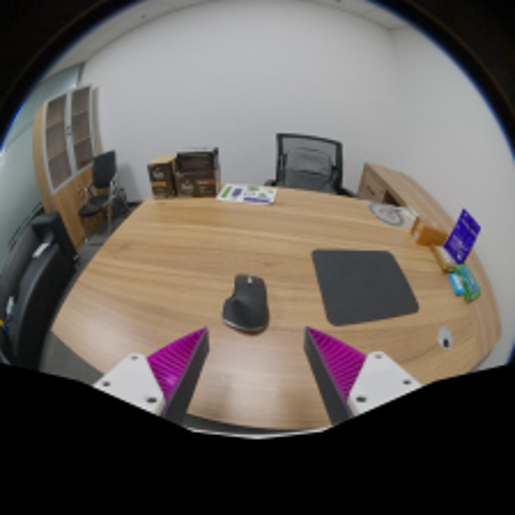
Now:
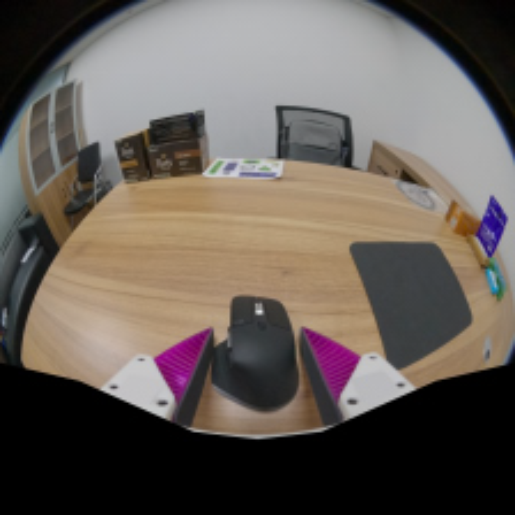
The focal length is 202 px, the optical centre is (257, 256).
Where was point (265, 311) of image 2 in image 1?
[253, 281]
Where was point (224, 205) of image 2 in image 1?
[232, 223]
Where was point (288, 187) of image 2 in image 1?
[277, 210]
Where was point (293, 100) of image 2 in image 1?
[292, 125]
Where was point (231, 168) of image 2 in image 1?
[237, 194]
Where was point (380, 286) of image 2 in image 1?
[328, 276]
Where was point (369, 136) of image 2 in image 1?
[361, 159]
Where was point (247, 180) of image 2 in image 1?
[248, 204]
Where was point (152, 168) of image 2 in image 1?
[178, 190]
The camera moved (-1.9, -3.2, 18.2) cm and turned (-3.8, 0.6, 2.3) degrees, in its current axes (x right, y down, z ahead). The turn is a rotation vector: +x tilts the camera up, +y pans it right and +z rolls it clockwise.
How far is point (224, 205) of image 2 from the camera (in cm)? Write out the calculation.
Match in image 1: (232, 223)
Lens distortion: small
Without the rotation = (232, 223) rotated by (3.8, -0.6, -2.3) degrees = (228, 210)
Shift in y = 210 - 205 = 5 px, too small to triangulate
Depth ~ 37.0 cm
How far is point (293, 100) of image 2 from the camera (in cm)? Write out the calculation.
Match in image 1: (292, 125)
Lens distortion: too large to triangulate
Depth ~ 118.5 cm
